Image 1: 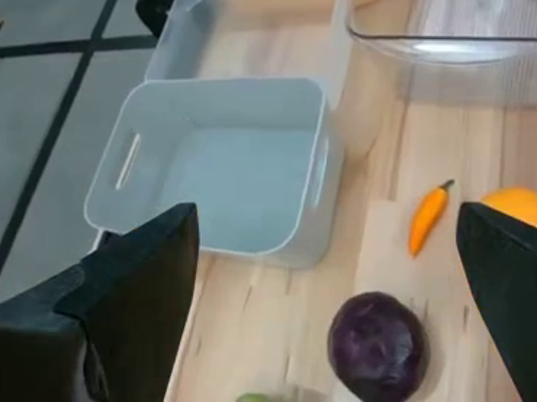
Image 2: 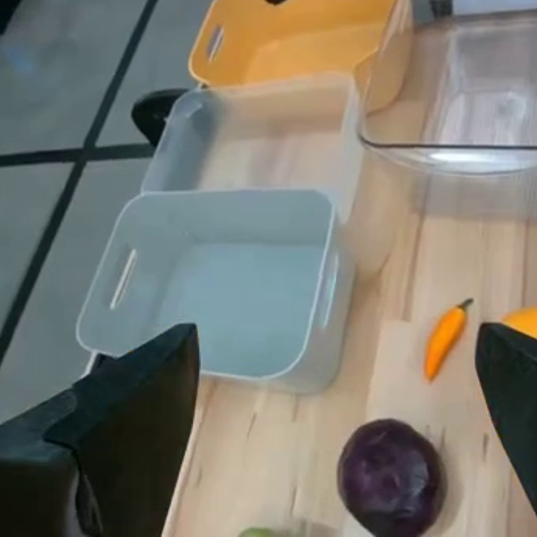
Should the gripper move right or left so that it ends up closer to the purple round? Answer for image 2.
Right
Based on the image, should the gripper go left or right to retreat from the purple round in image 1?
Left
